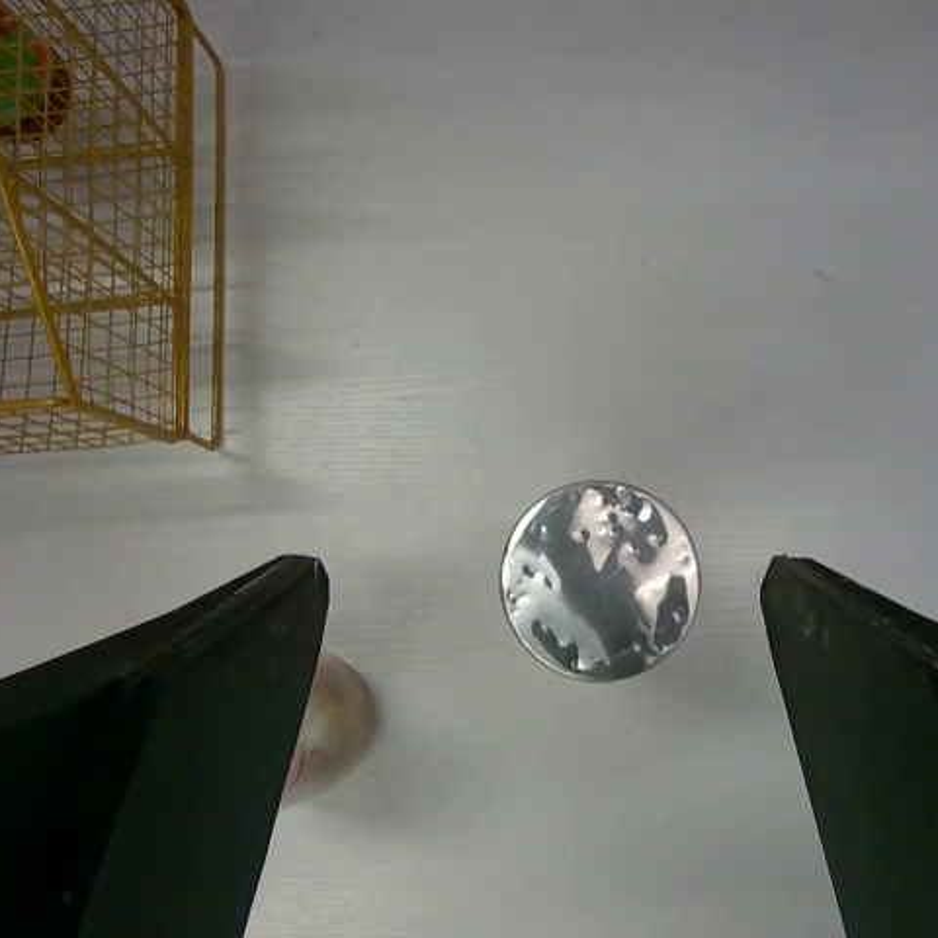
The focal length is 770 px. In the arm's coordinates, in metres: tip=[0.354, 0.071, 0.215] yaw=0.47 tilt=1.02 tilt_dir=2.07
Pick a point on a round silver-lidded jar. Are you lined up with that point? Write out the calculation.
Round silver-lidded jar: pixel (600, 565)
Spot straight below the gripper: (556, 579)
Offset right in the image ≈ 0.012 m
Offset up in the image ≈ 0.004 m
Image right, in the arm's axes = (cos(yaw), sin(yaw)) = (cos(0.47), sin(0.47)) = (0.892, 0.453)
Image up, in the arm's axes = (-sin(yaw), cos(yaw)) = (-0.453, 0.892)
Move = offset right · image right + offset up · image up = 0.012 · (0.892, 0.453) + 0.004 · (-0.453, 0.892) = (0.009, 0.009) m
Target = tip + move = (0.354, 0.071) + (0.009, 0.009) = (0.363, 0.080) m
Distance to move = √(0.009² + 0.009²) = 0.013 m
Lined up (within 0.02 m)? 0.013 < 0.02, so yes
